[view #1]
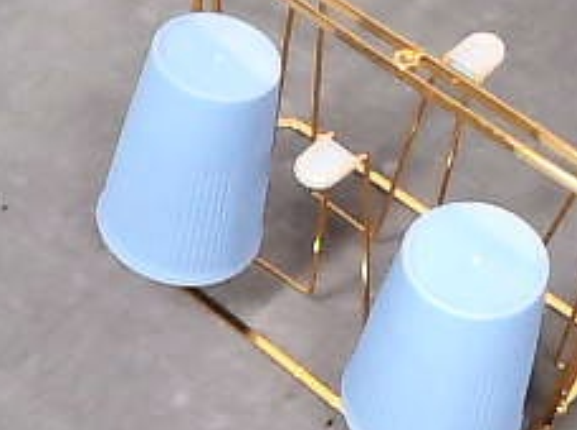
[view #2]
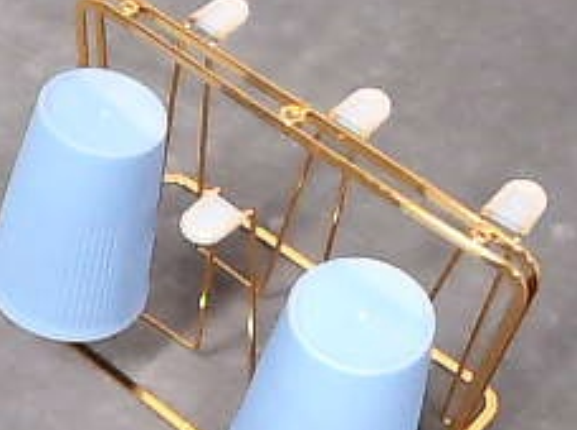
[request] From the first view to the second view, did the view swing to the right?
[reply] yes
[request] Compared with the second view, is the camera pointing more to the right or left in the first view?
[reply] left
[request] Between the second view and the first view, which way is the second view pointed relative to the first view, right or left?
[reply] right
